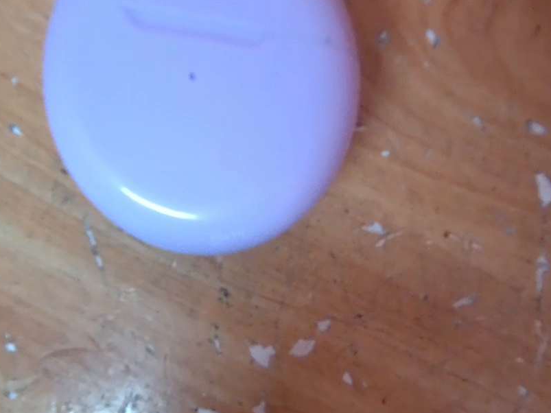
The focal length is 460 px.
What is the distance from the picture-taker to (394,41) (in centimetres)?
8.9

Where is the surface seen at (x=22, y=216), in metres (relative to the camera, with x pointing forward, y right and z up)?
(0.090, -0.049, -0.002)

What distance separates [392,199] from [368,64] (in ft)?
0.08

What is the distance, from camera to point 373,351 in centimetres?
9.0

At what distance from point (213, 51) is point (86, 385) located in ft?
0.22

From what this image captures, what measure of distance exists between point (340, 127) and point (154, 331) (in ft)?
0.17

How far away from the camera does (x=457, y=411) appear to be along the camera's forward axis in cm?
9.0

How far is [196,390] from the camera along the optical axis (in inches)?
3.57

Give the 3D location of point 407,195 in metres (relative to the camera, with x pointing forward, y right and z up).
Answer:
(0.089, 0.025, 0.002)

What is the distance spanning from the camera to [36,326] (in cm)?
9.1

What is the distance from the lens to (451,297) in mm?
90

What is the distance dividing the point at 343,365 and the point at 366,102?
48mm

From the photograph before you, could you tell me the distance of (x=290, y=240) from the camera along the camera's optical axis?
0.09 m

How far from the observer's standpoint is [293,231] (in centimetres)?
9.0

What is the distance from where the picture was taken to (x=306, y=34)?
0.07 meters

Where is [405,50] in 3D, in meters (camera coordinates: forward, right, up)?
(0.089, 0.024, 0.026)

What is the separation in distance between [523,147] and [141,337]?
0.267ft
